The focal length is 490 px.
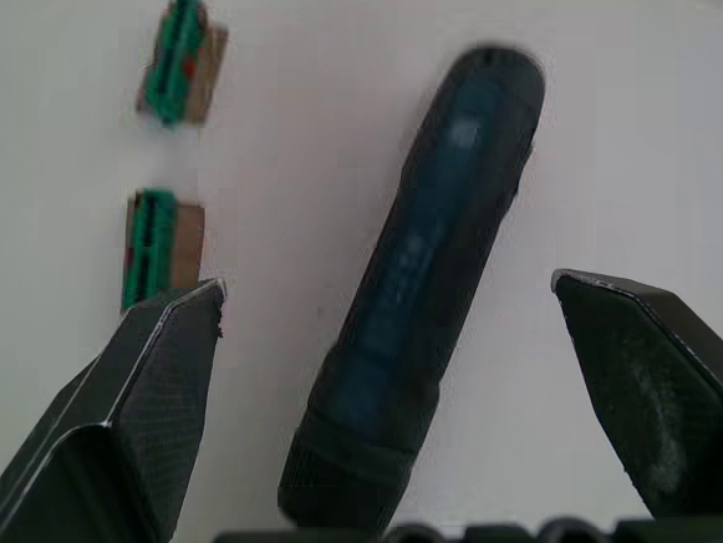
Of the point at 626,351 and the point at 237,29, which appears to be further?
the point at 237,29

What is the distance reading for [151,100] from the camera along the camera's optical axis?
0.168 meters

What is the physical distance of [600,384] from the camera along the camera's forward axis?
0.086 metres

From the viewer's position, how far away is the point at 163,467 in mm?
69

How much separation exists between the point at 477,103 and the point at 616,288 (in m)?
0.091

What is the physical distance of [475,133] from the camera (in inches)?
5.90

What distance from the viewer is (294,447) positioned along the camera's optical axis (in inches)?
5.61

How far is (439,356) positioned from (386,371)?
0.018 m

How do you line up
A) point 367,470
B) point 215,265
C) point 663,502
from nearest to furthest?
point 663,502, point 367,470, point 215,265

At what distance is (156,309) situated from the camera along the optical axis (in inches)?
2.98

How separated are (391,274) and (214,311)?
60 millimetres

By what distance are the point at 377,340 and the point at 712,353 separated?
0.086 meters

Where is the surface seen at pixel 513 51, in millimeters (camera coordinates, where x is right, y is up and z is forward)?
(50, 72, 158)

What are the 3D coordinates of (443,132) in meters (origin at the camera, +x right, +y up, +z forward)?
(0.026, 0.044, 0.154)

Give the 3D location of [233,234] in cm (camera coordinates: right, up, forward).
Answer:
(-4.7, 1.3, 17.9)

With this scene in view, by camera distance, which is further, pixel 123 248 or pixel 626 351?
pixel 123 248

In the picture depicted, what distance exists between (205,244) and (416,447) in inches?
4.00

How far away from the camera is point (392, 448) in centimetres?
13.6

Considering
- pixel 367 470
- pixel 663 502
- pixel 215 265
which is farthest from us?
pixel 215 265

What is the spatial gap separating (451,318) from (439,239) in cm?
2.3

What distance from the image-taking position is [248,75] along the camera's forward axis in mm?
190

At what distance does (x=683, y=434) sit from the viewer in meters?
0.066

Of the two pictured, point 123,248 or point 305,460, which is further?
point 123,248
